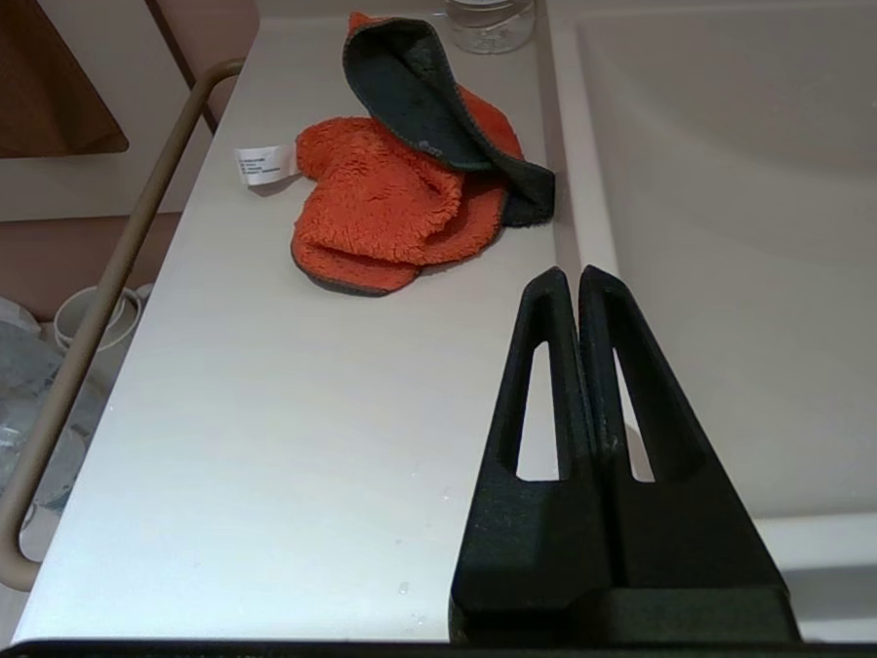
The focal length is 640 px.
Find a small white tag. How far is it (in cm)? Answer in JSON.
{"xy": [266, 163], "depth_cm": 36.9}
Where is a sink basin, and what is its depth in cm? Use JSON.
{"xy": [817, 129], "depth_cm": 44.3}
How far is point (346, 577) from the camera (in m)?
0.247
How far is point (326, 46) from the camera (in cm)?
48.9
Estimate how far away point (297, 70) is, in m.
0.467
